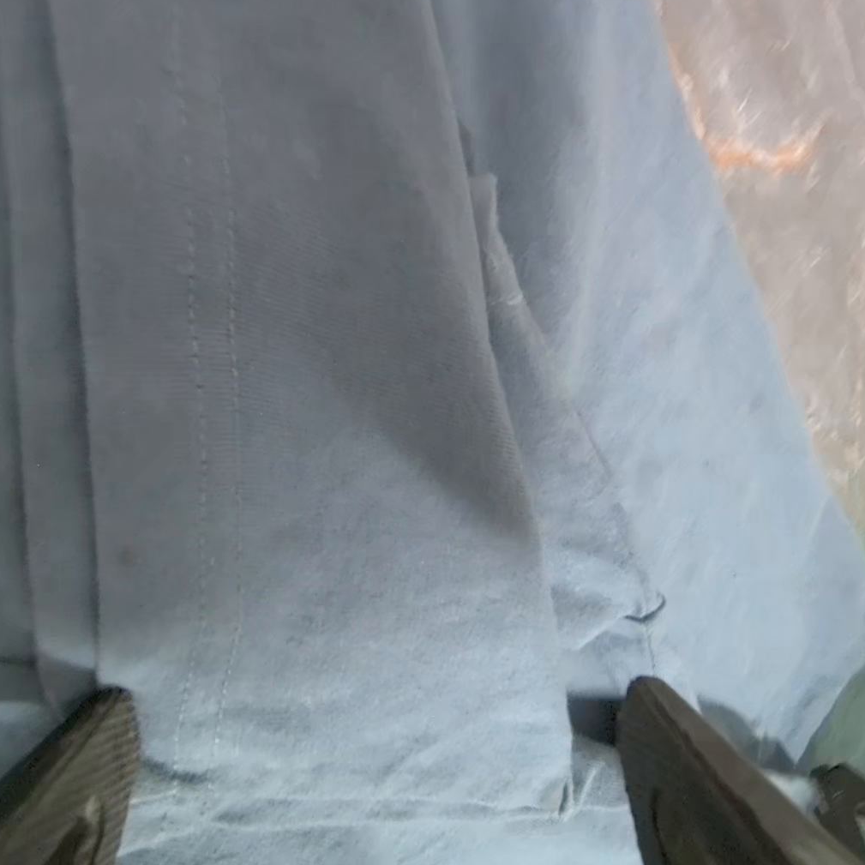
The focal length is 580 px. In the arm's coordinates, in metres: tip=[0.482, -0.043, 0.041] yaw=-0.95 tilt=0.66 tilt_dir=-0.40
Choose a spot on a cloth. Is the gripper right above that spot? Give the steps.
Cloth: pixel (159, 315)
Where the gripper would land: (327, 680)
Gap right in the image: about -0.025 m
Gap up in the image: about 0.062 m
Image right, in the arm's axes = (cos(yaw), sin(yaw)) = (cos(-0.95), sin(-0.95)) = (0.582, -0.813)
Image up, in the arm's axes = (-sin(yaw), cos(yaw)) = (0.813, 0.582)
Move = gap right * image right + gap up * image up = -0.025 * (0.582, -0.813) + 0.062 * (0.813, 0.582) = (0.036, 0.056) m
New position = tip + move = (0.482, -0.043) + (0.036, 0.056) = (0.518, 0.013) m
Distance to move = sqrt(0.036^2 + 0.056^2) = 0.067 m
Lined up (within 0.02 m)? 0.067 >= 0.02, so no
